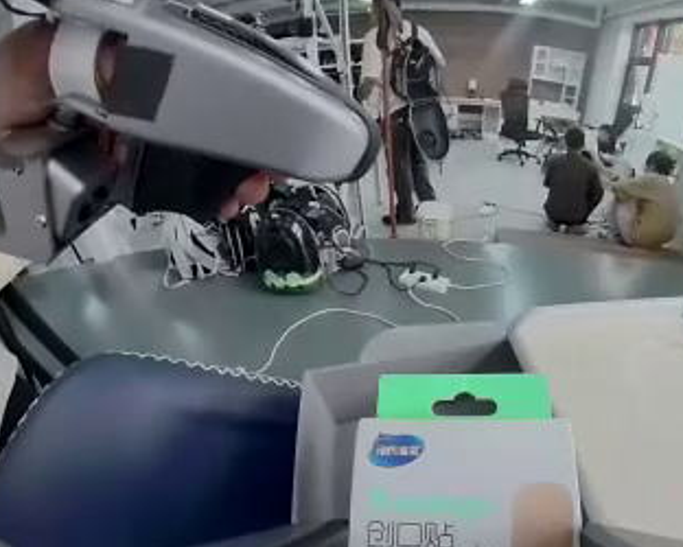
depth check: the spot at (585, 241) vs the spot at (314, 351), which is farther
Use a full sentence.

Of the spot at (585, 241) and the spot at (314, 351), the more distant from the viewpoint is the spot at (585, 241).

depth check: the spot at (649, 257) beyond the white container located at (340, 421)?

yes

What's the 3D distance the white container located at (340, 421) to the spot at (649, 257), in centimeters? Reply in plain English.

Straight-line distance, the white container located at (340, 421) to the spot at (649, 257): 249 centimetres.

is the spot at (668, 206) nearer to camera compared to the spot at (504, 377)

no

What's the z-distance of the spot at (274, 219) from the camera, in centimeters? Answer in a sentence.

The distance between the camera and the spot at (274, 219) comes out to 165 centimetres.

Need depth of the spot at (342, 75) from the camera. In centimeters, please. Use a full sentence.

From the lens, the spot at (342, 75) is about 231 centimetres away.

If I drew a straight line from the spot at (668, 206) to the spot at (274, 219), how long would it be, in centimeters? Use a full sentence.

The direct distance between the spot at (668, 206) and the spot at (274, 219) works out to 259 centimetres.

